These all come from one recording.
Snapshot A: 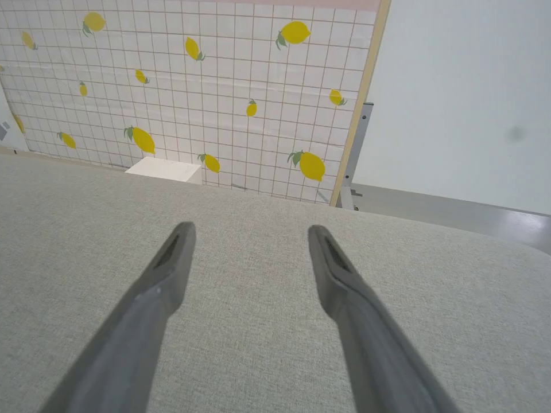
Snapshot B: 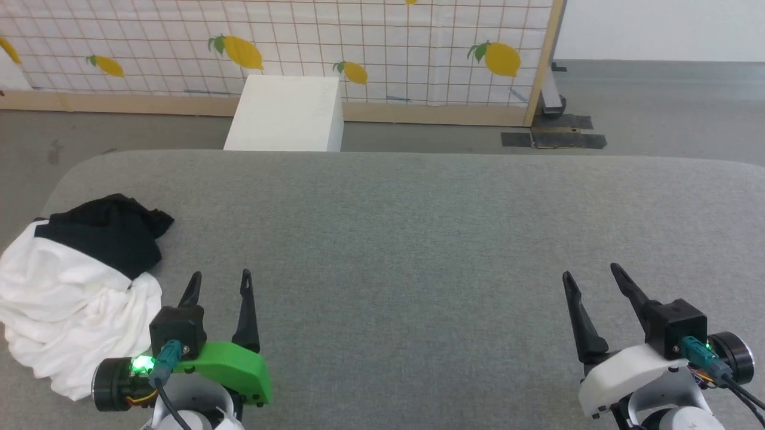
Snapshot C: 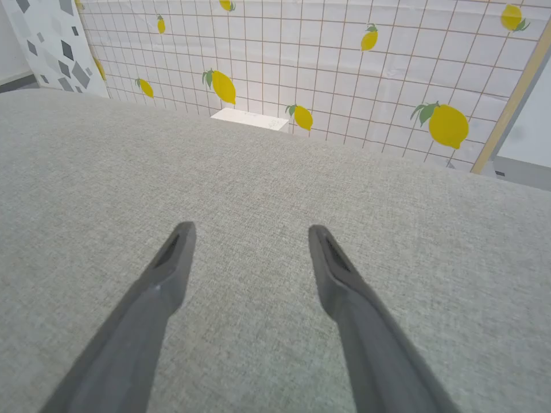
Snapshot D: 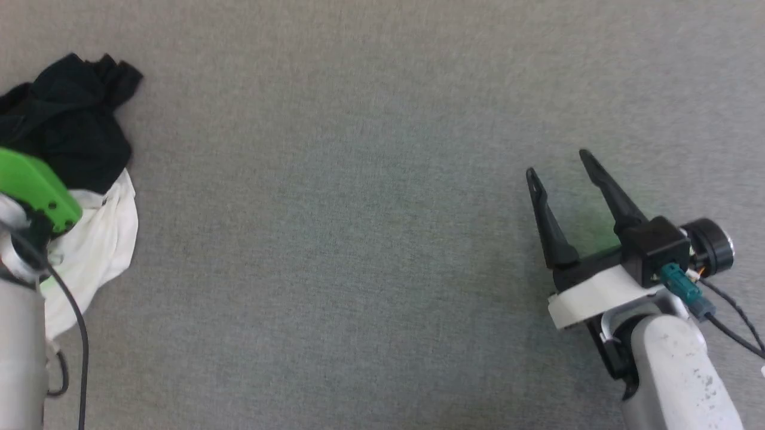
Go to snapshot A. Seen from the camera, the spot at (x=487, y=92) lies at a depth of 35.0in.
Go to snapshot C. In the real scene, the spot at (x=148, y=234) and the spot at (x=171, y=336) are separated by 2.6in, point to point.
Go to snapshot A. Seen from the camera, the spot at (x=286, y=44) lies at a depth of 29.5in.
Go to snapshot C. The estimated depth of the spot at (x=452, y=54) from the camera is 23.2in.
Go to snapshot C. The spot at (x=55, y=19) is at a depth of 37.6in.
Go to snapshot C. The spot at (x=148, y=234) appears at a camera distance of 6.4in.
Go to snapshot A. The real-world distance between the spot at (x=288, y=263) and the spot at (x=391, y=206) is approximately 36.9in.
